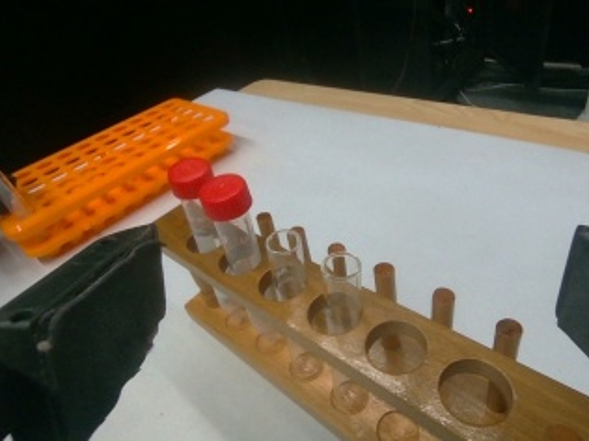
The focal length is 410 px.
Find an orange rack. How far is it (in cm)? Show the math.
Location: (97, 179)
Endpoints: (3, 230), (226, 118)
Size in the image = sqrt((226 - 3)^2 + (230 - 118)^2) = 250 px
Physical size: about 23.3 cm
Distance = focal length * physical size / size in the image = 410 * 23.3 / 250 = 38.2 cm
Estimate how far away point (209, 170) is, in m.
0.189
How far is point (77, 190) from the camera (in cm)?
37.3
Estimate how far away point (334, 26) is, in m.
1.515
